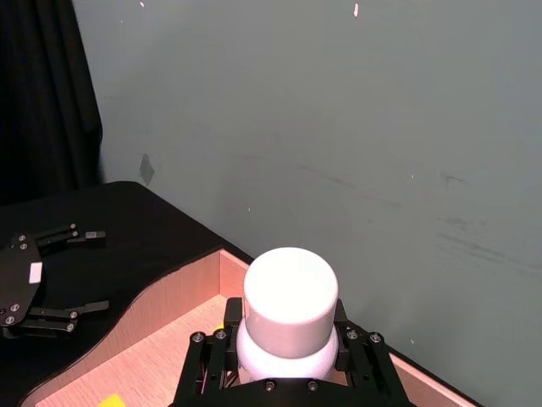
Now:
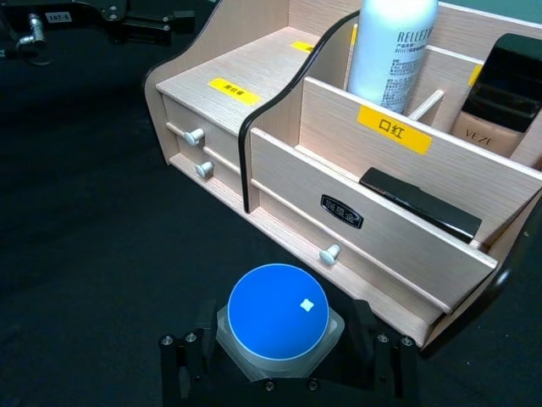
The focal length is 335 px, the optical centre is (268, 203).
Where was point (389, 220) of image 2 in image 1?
out of view
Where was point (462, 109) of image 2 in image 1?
out of view
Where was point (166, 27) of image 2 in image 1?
[70, 326]
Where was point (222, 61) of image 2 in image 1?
[130, 357]
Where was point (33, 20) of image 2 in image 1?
out of view
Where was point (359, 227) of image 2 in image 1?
out of view
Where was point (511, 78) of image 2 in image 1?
out of view
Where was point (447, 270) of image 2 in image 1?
out of view
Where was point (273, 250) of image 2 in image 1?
out of view
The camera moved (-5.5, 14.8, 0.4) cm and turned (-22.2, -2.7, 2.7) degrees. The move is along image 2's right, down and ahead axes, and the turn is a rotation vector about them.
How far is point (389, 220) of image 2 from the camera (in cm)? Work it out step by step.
In image 1: out of view, so can't triangulate
Depth by eye ~ 17.9 cm
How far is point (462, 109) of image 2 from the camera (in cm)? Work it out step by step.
In image 1: out of view, so can't triangulate
Depth by eye ~ 20.5 cm
